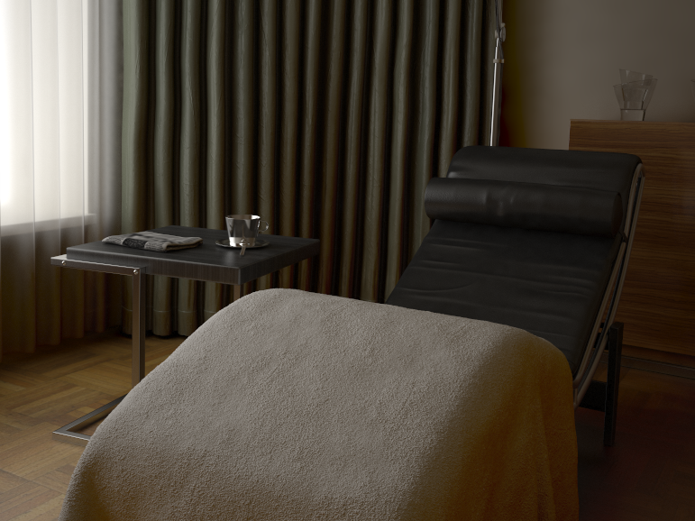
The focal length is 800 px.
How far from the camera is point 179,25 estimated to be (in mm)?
2947

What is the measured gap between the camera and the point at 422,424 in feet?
4.03

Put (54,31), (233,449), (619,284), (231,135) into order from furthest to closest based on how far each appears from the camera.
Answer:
(231,135) > (54,31) > (619,284) > (233,449)

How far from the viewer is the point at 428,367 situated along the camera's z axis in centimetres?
135

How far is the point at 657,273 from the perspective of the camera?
286 centimetres

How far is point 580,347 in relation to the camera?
6.51 ft

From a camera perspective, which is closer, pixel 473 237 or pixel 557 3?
pixel 473 237

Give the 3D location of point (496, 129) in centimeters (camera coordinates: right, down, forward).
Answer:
(53, -46, 280)

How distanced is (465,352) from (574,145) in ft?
5.86

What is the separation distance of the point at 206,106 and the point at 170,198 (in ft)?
1.23

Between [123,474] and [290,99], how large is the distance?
201cm

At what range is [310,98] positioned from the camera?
309 cm

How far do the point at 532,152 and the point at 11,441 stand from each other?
67.8 inches

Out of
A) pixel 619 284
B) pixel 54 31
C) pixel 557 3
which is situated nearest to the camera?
pixel 619 284

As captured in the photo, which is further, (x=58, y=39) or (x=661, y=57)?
(x=661, y=57)

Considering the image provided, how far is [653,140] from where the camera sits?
2.80 m

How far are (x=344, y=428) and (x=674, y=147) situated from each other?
6.60 ft

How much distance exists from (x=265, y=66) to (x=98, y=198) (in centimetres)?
80

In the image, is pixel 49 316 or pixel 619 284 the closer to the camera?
pixel 619 284

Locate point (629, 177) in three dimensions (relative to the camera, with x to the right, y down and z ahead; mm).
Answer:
(817, -243, 2313)

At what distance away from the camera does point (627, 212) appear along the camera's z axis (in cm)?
231

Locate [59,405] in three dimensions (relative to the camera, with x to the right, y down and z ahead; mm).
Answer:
(-861, 430, 2394)

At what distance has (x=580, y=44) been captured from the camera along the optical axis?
3.29 metres
